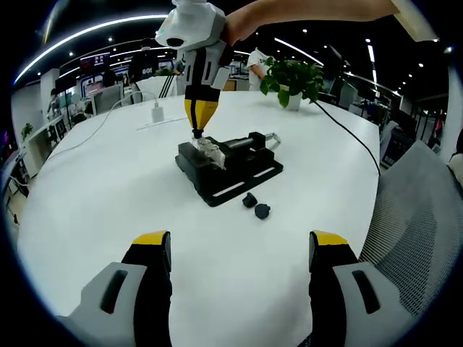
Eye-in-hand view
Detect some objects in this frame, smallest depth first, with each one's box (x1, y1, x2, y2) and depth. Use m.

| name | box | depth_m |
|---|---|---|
| small black cap | [255, 204, 271, 220] | 0.176 |
| small black cap | [242, 192, 258, 208] | 0.189 |
| silver metal part | [192, 137, 226, 170] | 0.208 |
| black bench vise | [175, 132, 284, 207] | 0.239 |
| white power adapter | [151, 100, 164, 124] | 0.427 |
| green potted plant | [260, 57, 323, 111] | 0.614 |
| green potted plant | [156, 68, 174, 77] | 2.438 |

